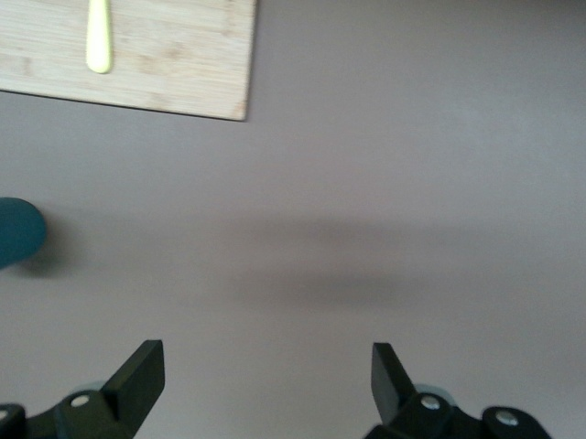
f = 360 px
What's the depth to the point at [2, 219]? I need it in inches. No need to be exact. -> Maybe 14 inches.
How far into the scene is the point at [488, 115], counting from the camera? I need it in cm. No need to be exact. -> I'd estimate 46 centimeters.
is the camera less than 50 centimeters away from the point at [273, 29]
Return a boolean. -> True
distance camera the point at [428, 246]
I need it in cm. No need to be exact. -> I'd estimate 48 centimeters.
